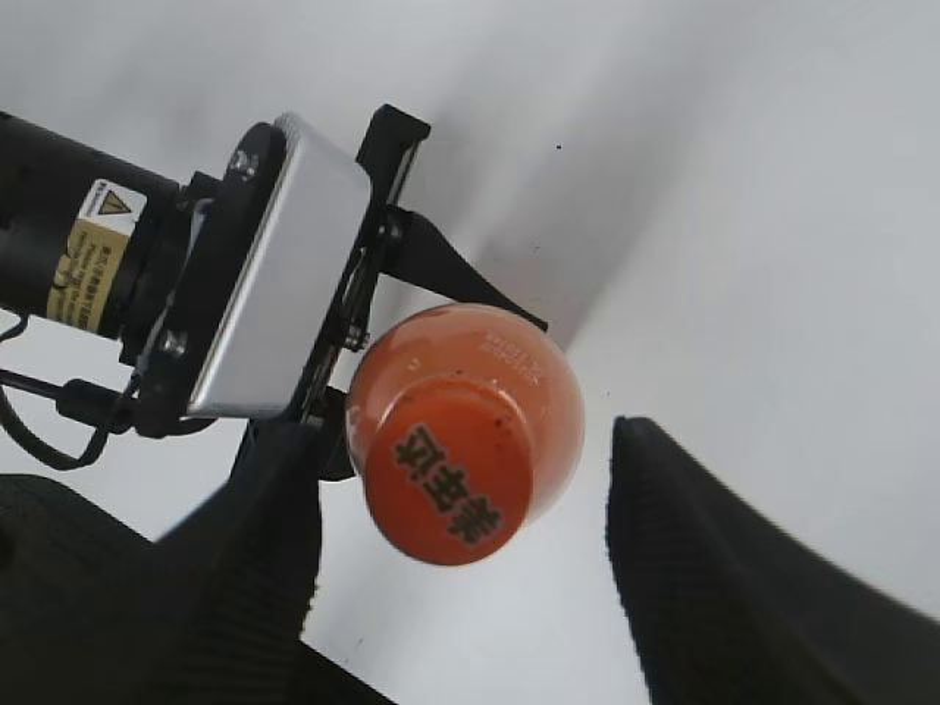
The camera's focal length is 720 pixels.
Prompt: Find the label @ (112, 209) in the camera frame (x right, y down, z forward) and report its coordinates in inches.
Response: (-4.2, -1.4, 8.5)

